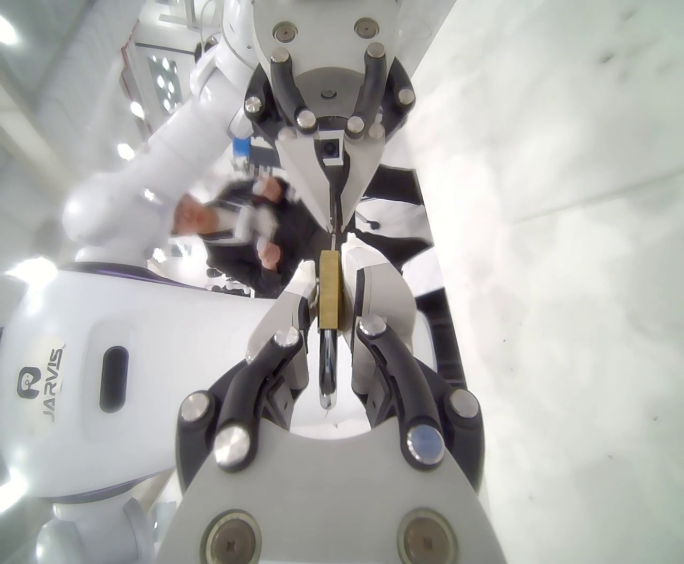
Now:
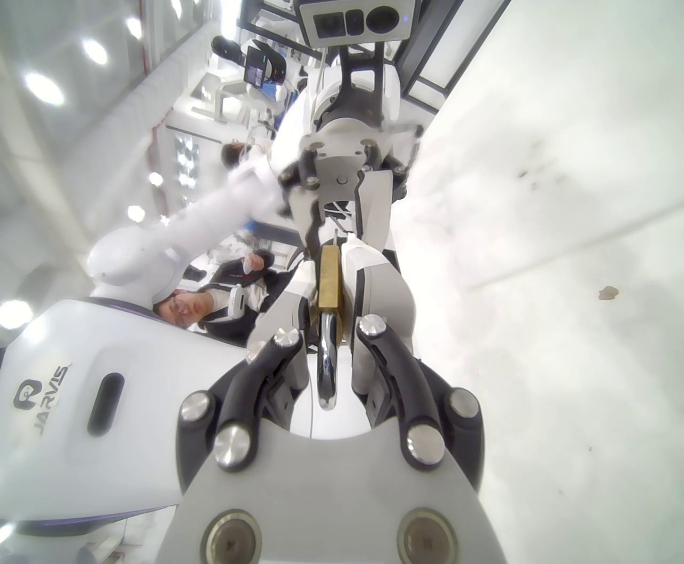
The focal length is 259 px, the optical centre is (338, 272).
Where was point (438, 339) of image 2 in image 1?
[470, 281]
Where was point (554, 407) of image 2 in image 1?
[617, 370]
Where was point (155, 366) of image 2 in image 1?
[158, 333]
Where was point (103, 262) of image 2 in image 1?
[75, 222]
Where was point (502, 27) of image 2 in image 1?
out of view
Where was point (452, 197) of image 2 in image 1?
[497, 95]
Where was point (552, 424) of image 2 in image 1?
[612, 388]
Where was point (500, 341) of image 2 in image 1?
[554, 288]
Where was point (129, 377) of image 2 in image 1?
[132, 350]
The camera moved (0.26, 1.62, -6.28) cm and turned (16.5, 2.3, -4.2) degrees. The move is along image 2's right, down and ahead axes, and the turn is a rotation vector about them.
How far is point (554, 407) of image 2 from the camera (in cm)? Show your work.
Same point in image 1: (617, 370)
Lens distortion: too large to triangulate
Depth ≈ 21.8 cm
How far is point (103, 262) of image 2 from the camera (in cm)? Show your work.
Same point in image 1: (75, 222)
Lens distortion: too large to triangulate
Depth ≈ 40.2 cm
